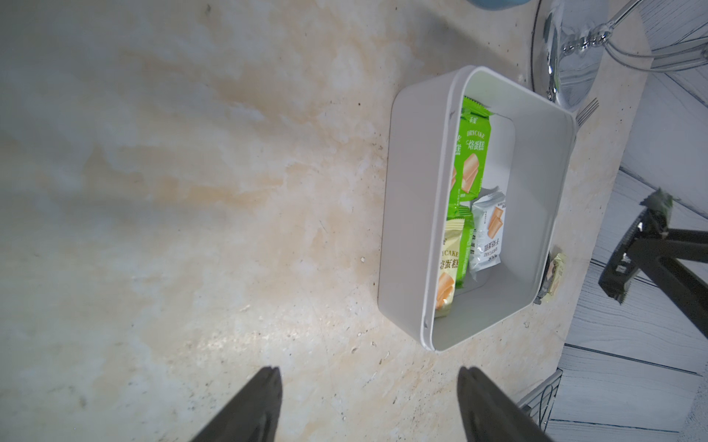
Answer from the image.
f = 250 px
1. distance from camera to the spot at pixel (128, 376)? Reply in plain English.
The z-distance from the camera to the spot at pixel (128, 376) is 13 cm.
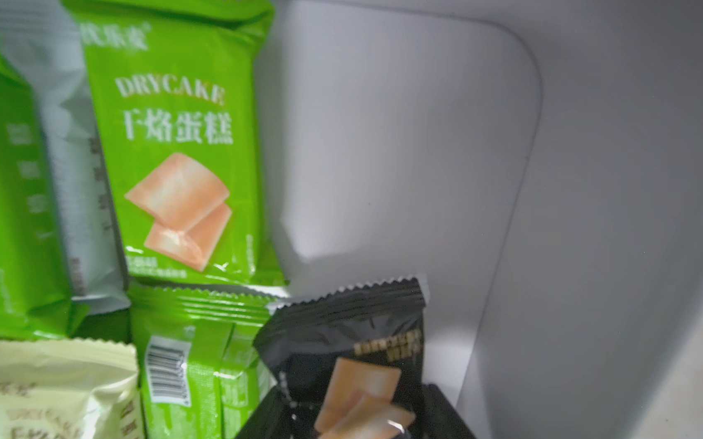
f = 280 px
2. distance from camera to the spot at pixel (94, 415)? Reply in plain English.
The z-distance from the camera to the spot at pixel (94, 415) is 9 cm.
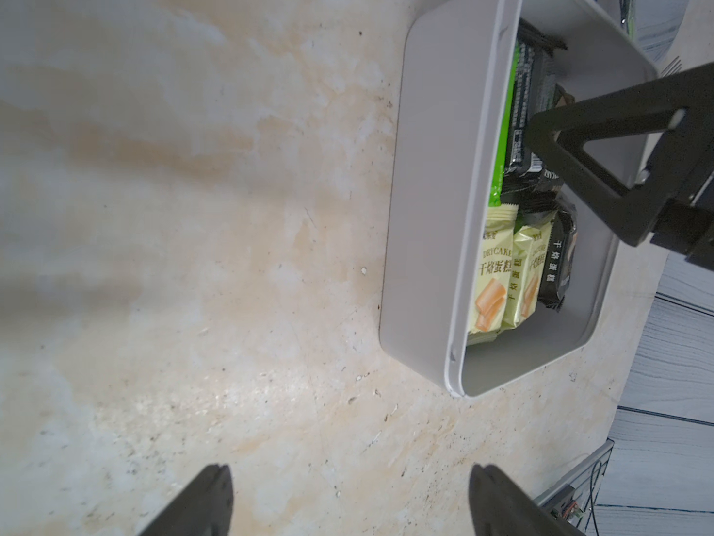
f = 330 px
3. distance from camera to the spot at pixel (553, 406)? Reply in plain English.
The z-distance from the camera to the spot at pixel (553, 406) is 42 cm.
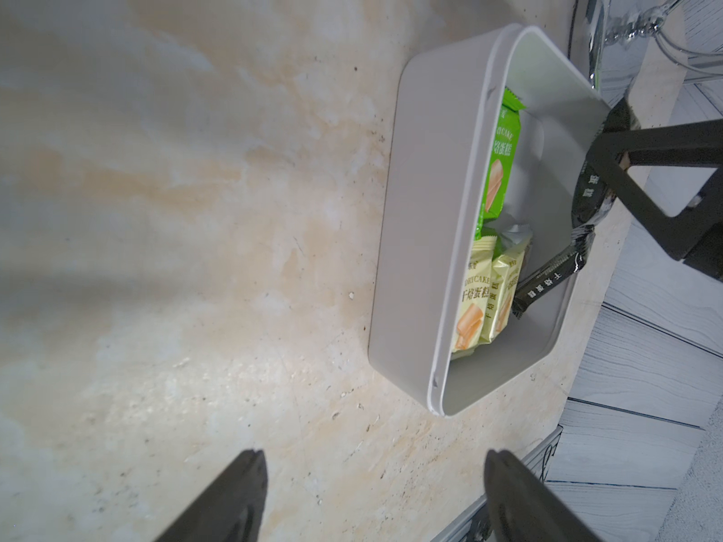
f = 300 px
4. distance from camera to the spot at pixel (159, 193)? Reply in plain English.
The z-distance from the camera to the spot at pixel (159, 193) is 11 cm.
